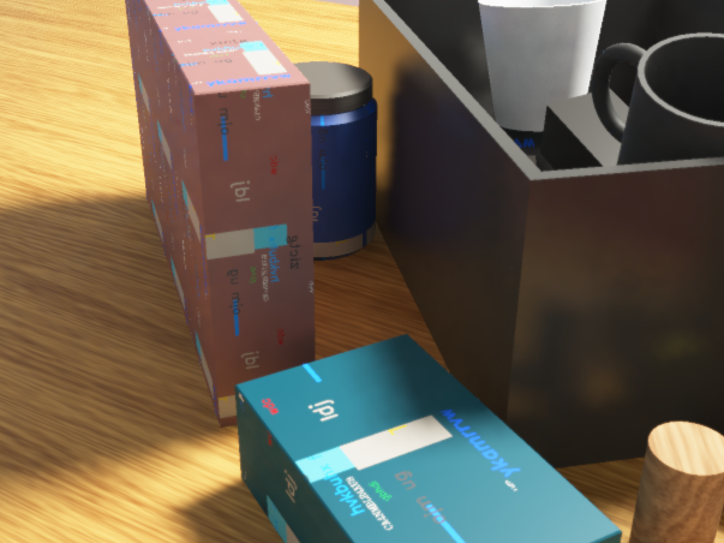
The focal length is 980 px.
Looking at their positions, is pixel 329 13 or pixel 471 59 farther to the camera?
pixel 329 13

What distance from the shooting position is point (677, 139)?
1.541ft

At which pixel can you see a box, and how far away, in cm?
(227, 182), 48.0 cm

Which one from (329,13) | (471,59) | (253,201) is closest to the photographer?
(253,201)

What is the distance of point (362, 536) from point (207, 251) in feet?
0.57

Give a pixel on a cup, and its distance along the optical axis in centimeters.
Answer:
(538, 51), 64.9 centimeters

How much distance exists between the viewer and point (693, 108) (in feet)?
1.76

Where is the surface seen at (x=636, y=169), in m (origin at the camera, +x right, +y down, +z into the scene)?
(0.124, -0.046, 0.446)

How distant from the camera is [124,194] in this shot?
82.5cm

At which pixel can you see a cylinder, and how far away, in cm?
(680,495), 42.9 cm

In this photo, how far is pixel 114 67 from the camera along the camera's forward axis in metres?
1.13

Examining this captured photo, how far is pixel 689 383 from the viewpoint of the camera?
514 mm

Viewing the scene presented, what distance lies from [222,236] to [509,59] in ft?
0.88

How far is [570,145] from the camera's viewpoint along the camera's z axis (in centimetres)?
59.6

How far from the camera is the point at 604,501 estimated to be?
1.648ft

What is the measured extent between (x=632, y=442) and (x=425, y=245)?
0.18m

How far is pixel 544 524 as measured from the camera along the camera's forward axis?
402 mm

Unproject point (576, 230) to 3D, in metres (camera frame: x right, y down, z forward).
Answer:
(0.099, -0.019, 0.453)

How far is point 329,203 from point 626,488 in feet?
0.96

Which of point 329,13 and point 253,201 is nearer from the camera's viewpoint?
point 253,201
